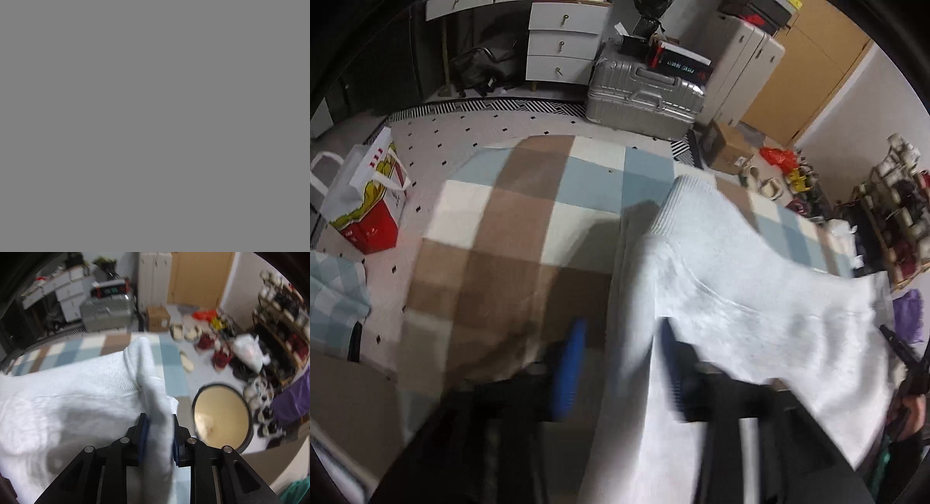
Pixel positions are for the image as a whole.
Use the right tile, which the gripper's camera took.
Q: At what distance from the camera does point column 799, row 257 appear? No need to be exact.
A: 35 cm
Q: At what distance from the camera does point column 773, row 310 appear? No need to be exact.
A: 21 cm
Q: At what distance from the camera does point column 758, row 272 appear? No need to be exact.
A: 21 cm
